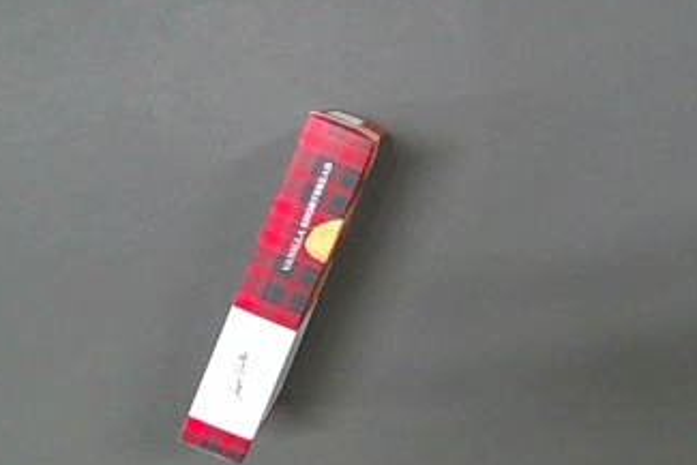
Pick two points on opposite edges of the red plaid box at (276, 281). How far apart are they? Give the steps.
True span ≈ 4.6 cm
Endpoints: (246, 269), (318, 299)
Span in pixels = √((318 − 246)² + (299 − 269)²) = 78 px
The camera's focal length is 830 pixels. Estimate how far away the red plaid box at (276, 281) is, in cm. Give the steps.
Distance from the camera = focal length × true span / span in pixels = 830 × 4.6 / 78 = 48.9 cm
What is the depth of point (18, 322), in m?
0.57
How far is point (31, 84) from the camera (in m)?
0.55
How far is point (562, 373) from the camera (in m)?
0.57
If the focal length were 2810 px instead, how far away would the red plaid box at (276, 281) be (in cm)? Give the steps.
Distance from the camera = focal length × true span / span in pixels = 2810 × 4.6 / 78 = 165.7 cm
